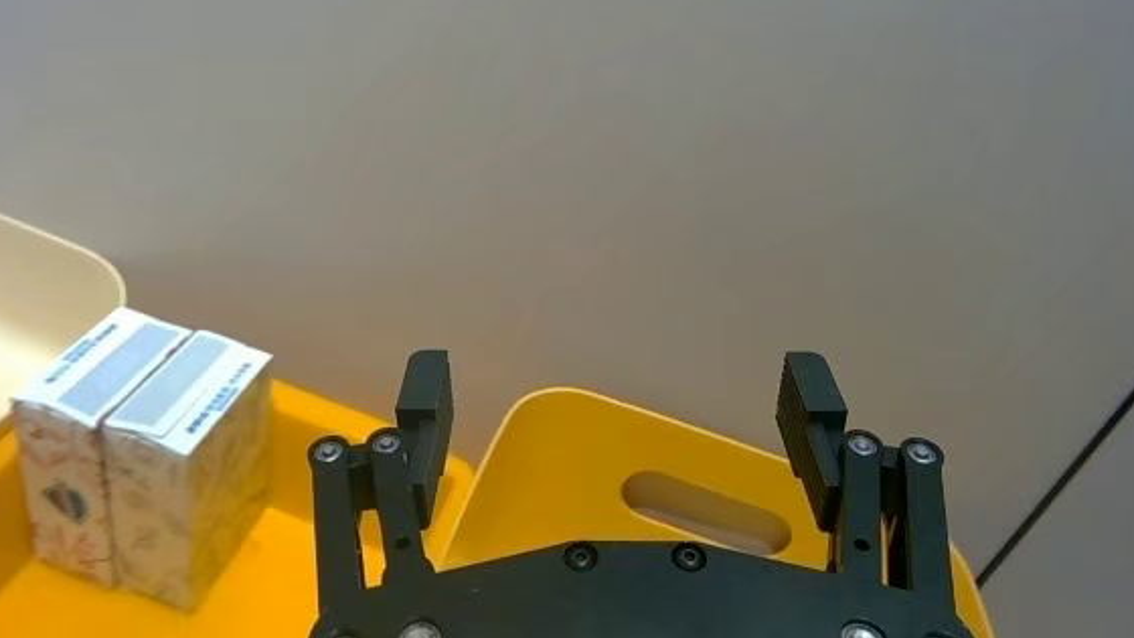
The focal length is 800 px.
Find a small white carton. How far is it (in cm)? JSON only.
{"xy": [59, 410], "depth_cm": 28.9}
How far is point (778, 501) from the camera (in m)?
0.355
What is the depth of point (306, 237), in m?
0.363
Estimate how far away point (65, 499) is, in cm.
31.1
